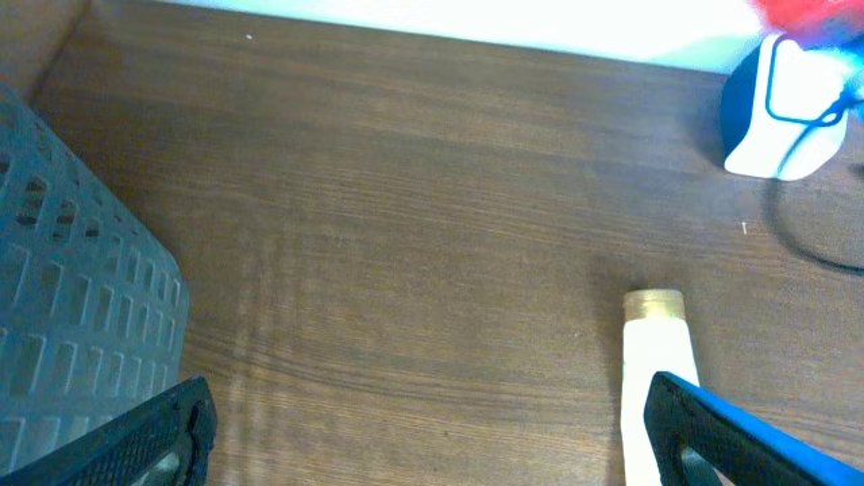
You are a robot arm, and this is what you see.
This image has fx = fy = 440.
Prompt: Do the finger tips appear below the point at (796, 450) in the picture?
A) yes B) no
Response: B)

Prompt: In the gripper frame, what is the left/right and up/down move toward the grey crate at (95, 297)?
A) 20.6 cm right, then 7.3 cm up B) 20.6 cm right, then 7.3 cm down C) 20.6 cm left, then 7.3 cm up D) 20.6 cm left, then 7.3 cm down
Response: D)

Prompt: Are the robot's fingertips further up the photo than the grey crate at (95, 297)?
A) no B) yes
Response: A)

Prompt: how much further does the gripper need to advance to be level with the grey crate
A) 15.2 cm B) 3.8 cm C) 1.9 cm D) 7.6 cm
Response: A)

